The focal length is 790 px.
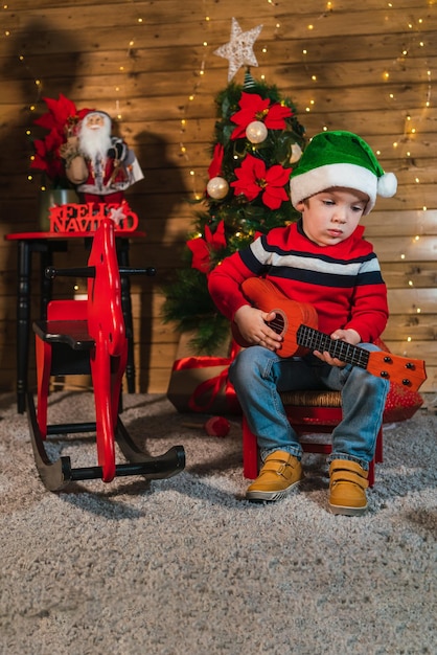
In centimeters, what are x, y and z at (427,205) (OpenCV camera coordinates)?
(79, -46, 300)

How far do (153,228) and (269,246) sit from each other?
4.29ft

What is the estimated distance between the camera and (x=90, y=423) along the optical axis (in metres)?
2.10

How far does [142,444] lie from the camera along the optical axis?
2.19 metres

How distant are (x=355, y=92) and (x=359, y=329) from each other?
154 cm

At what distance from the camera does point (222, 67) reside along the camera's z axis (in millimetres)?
3049

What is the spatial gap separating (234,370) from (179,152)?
1.54 meters

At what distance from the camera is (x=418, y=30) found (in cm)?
295

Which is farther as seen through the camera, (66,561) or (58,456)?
(58,456)

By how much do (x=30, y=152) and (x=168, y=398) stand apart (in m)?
1.22

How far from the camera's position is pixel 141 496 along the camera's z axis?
1.68m

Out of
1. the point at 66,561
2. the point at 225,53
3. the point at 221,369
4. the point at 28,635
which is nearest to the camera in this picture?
the point at 28,635

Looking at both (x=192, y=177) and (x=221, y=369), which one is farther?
(x=192, y=177)

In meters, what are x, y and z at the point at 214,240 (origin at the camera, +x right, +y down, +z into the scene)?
(-0.01, -0.29, 2.61)

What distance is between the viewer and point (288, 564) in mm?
1322

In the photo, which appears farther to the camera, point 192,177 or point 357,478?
point 192,177

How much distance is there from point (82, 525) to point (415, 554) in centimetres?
62

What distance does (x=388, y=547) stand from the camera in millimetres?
1391

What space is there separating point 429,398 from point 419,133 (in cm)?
100

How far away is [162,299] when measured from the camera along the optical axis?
10.3 ft

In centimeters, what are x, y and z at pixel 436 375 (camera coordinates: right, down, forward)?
(84, 18, 304)

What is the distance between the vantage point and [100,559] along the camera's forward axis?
1345 mm

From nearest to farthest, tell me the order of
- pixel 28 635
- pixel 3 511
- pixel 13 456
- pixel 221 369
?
pixel 28 635
pixel 3 511
pixel 13 456
pixel 221 369
